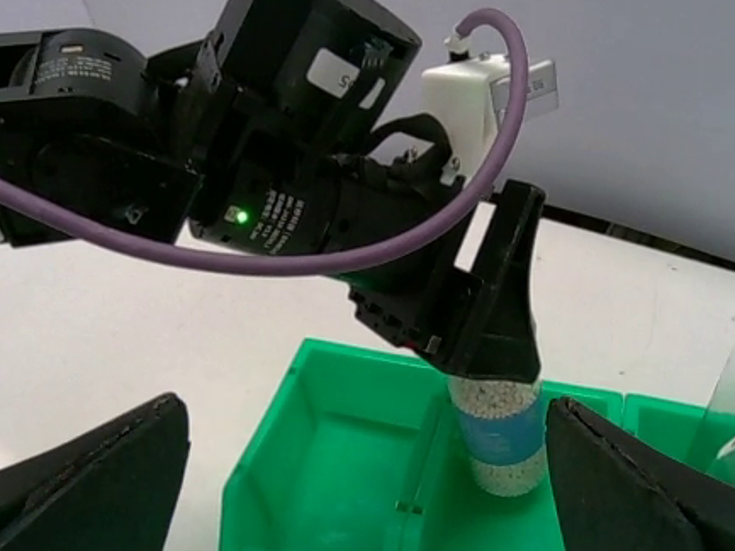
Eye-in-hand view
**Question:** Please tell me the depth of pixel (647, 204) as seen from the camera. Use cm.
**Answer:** 70.0 centimeters

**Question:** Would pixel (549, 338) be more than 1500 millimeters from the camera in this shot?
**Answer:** No

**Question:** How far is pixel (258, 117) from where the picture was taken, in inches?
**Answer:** 10.0 inches

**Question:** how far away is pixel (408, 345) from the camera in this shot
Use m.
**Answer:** 0.332 meters

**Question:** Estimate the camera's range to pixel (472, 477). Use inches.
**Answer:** 19.4 inches

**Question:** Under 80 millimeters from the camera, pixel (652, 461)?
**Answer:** No

